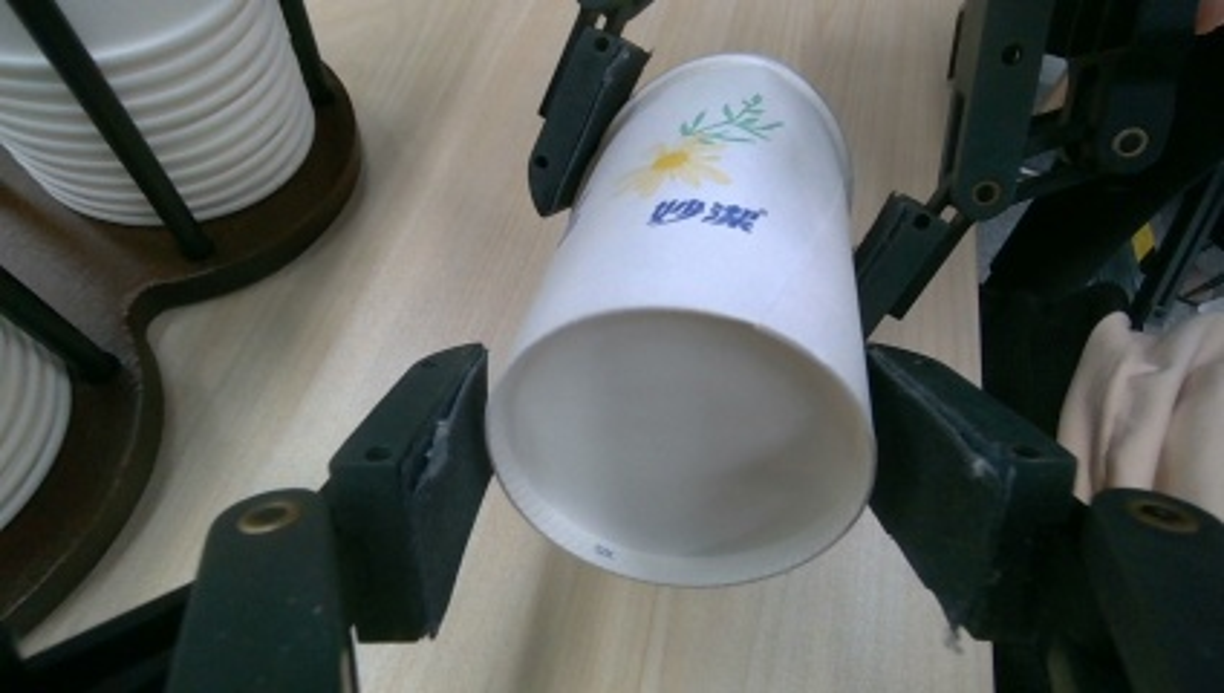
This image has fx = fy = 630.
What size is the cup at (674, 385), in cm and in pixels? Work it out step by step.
Actual span ≈ 9.3 cm
Edge pixels: (648, 88), (693, 586)
Apparent span = sqrt((693 - 648)^2 + (586 - 88)^2) = 500 px
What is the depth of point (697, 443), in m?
0.086
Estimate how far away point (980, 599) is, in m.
0.068
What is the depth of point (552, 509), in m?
0.097
